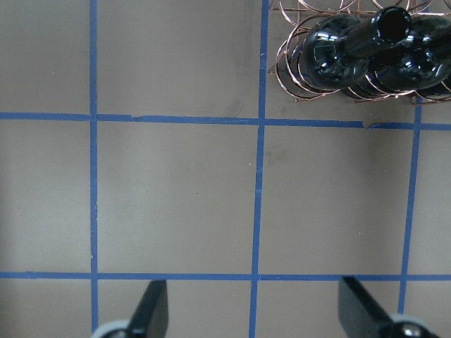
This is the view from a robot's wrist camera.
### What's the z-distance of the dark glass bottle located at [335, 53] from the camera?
Approx. 11.7 inches

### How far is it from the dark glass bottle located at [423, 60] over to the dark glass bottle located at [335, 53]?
Approx. 3.5 inches

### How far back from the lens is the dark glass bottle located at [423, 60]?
Approx. 12.1 inches

